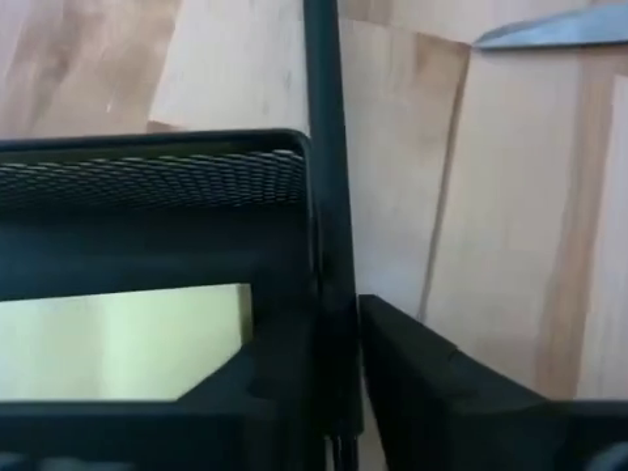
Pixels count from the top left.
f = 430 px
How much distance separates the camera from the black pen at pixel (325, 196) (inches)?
The black pen at pixel (325, 196) sits 4.3 inches from the camera.
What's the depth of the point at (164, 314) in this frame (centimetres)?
From the viewpoint of this photo, the point at (164, 314) is 9.4 centimetres away.
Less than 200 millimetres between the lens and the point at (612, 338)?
yes
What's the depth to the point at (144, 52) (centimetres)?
The distance from the camera to the point at (144, 52) is 12.6 centimetres.
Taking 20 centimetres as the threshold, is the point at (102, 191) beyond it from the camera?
no
